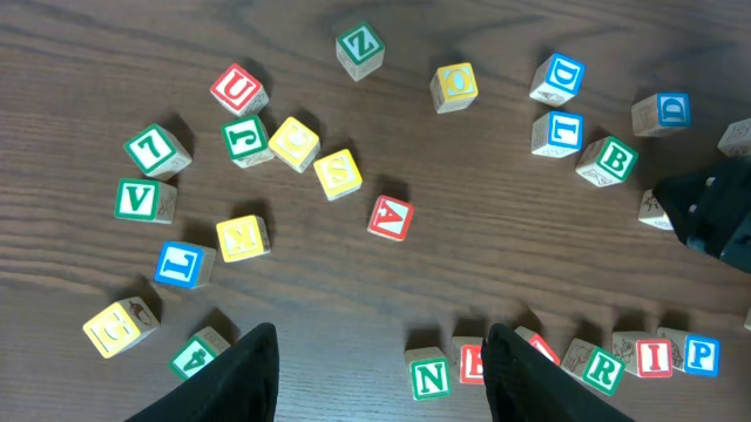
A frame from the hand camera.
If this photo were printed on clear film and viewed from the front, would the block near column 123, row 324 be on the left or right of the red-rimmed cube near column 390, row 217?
Left
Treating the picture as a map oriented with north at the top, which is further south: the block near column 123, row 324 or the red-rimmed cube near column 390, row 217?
The block
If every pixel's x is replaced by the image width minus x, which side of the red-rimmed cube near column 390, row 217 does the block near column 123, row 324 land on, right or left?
Right
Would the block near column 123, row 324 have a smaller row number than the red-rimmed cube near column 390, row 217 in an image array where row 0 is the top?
No
